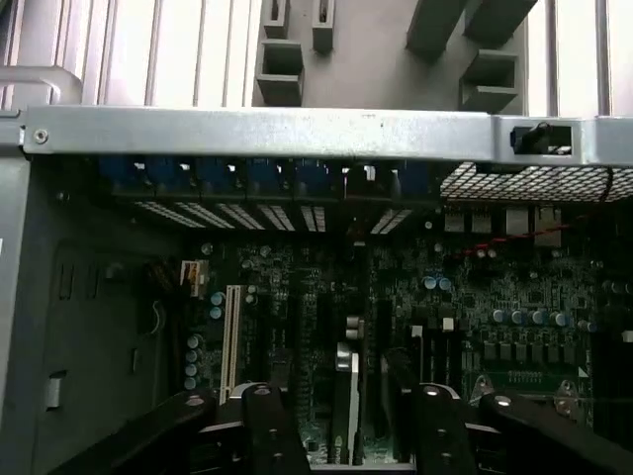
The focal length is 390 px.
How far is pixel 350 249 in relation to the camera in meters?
0.278

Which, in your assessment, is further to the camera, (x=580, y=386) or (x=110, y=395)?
(x=580, y=386)

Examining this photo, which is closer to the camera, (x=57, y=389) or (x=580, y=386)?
(x=57, y=389)

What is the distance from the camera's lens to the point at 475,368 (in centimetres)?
26.5

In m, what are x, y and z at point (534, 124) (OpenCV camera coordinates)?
(0.073, -0.040, 0.129)

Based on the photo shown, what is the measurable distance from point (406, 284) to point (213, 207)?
148mm

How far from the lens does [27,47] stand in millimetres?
331

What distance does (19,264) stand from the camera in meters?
0.135

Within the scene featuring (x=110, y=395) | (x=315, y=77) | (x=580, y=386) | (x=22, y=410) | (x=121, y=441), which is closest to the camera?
(x=121, y=441)

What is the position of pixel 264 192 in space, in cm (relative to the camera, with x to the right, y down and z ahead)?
(-2.2, -2.2, 17.2)

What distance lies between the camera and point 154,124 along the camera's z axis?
132mm

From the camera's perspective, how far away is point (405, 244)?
0.278 meters

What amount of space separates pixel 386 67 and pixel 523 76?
11.2cm

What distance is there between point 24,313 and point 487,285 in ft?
0.859

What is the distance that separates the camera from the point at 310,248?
0.280m

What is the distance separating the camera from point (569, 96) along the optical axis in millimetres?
308

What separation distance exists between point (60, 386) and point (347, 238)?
7.31 inches

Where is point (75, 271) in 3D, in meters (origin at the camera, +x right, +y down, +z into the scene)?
(-0.102, 0.012, 0.165)

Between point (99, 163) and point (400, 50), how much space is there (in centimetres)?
25.2

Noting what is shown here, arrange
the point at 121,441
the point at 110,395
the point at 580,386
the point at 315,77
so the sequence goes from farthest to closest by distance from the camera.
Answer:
the point at 315,77 → the point at 580,386 → the point at 110,395 → the point at 121,441

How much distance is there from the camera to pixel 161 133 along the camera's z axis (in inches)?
5.20

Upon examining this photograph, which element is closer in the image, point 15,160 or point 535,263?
point 15,160

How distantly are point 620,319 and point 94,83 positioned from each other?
44.2cm
